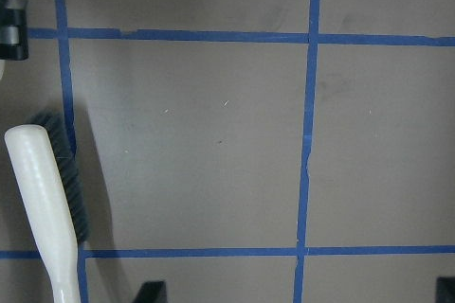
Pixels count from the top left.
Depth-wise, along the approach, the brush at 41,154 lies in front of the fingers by 9.3 in.
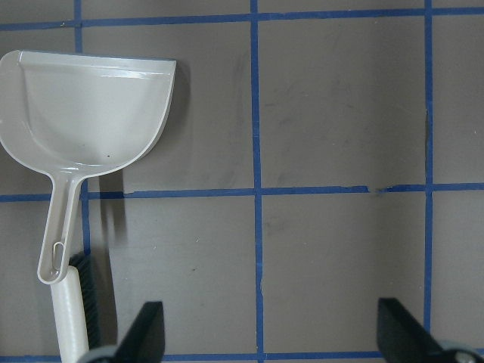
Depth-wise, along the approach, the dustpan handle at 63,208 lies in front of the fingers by 10.3 in.
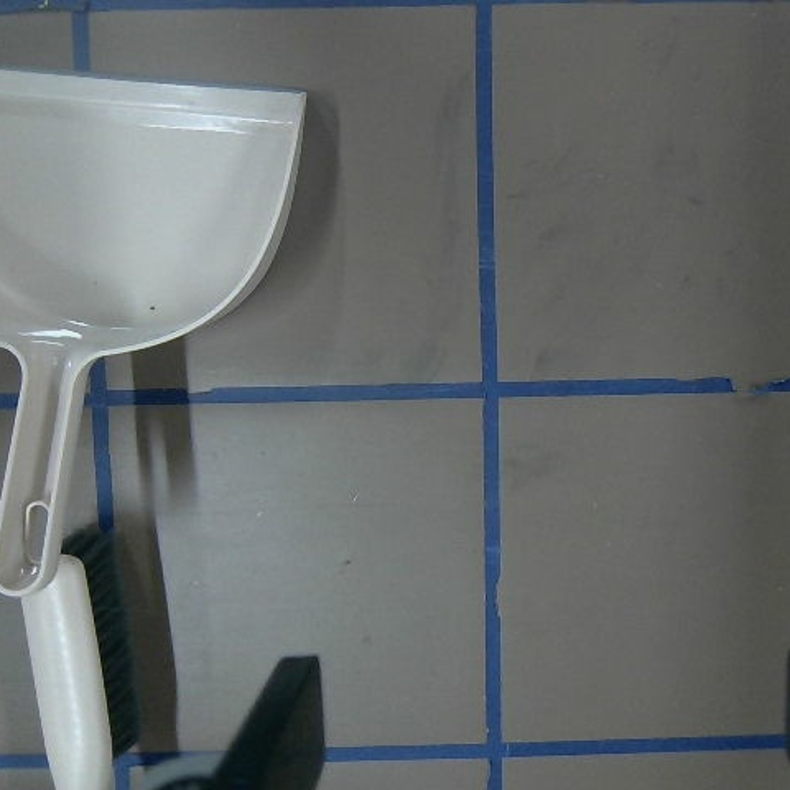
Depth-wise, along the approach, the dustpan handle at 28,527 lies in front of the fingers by 9.3 in.
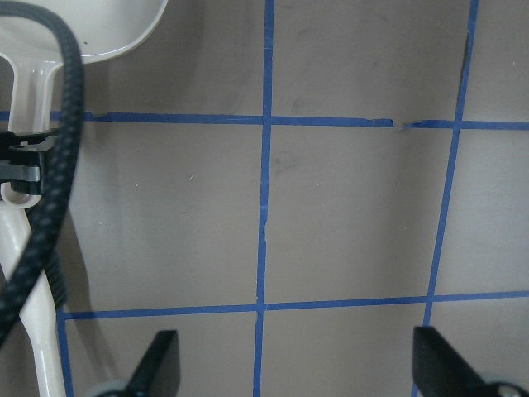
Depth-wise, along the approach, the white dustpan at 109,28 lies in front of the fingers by 9.8 in.
